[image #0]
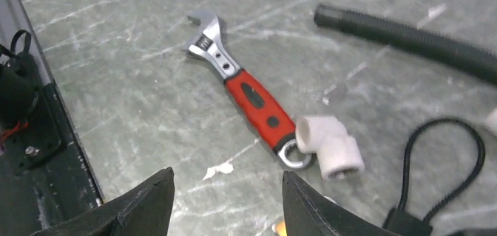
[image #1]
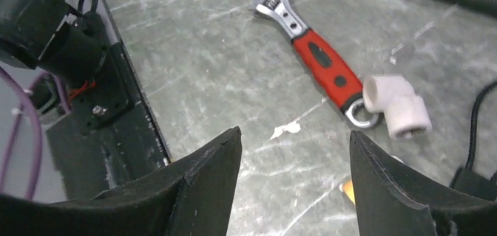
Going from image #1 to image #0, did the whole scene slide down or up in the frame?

down

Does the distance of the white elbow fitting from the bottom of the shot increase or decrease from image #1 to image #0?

decrease

